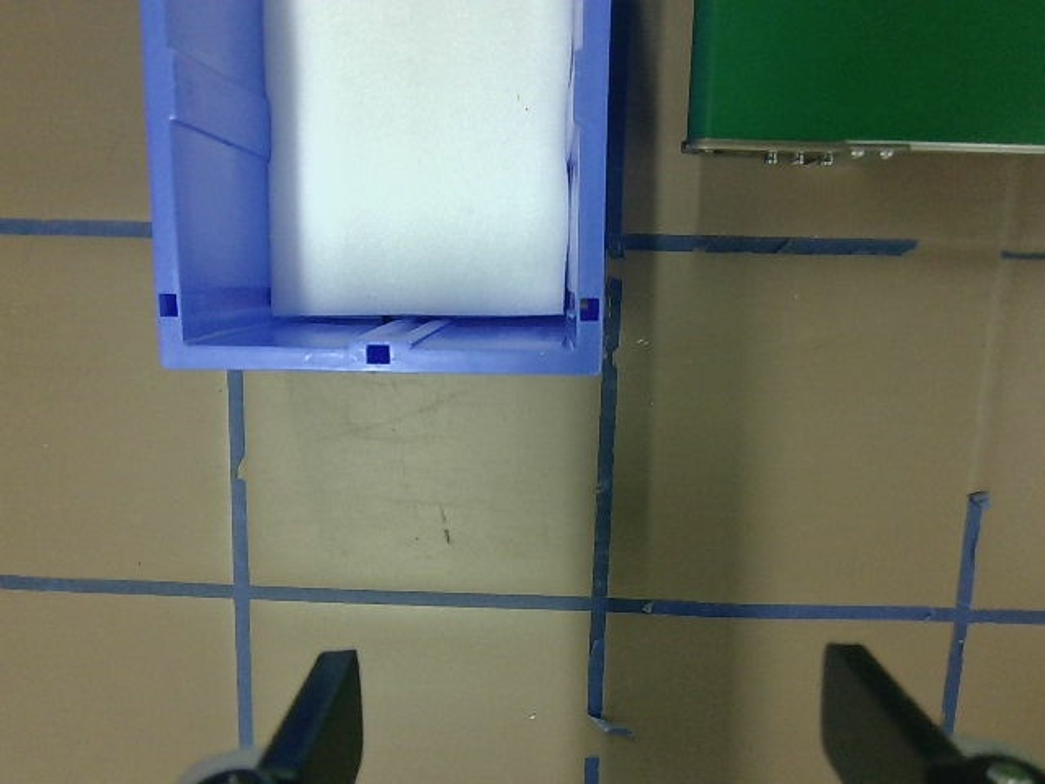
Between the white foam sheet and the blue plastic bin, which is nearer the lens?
the blue plastic bin
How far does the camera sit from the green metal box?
14.9 inches
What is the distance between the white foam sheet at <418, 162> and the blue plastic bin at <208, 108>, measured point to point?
4.5 inches
